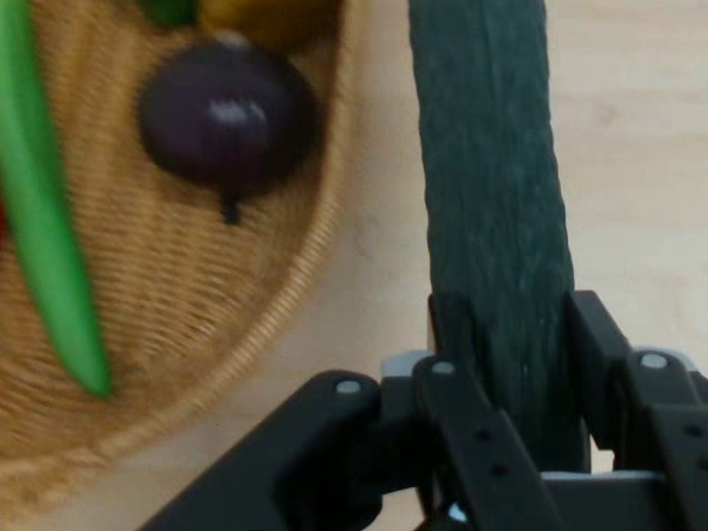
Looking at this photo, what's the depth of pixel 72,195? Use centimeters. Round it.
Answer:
45 centimeters, roughly.
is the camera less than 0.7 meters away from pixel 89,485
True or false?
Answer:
true
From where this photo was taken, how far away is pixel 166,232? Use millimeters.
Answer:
I'd estimate 428 millimeters.
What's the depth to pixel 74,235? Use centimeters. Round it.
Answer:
About 42 centimeters.
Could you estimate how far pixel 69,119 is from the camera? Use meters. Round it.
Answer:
It's roughly 0.46 meters from the lens.
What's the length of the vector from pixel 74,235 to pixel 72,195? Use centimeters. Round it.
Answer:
Roughly 4 centimeters.
